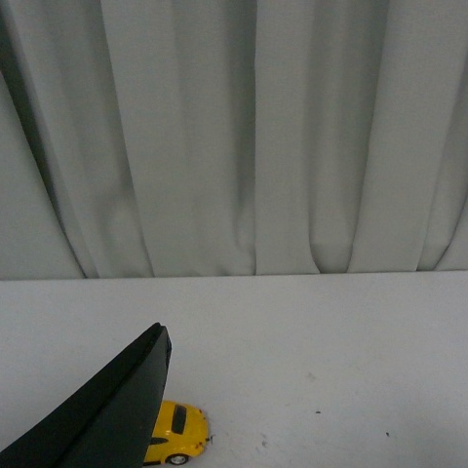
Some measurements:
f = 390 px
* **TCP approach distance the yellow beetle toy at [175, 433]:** 11.9 centimeters
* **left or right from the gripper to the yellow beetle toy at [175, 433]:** left
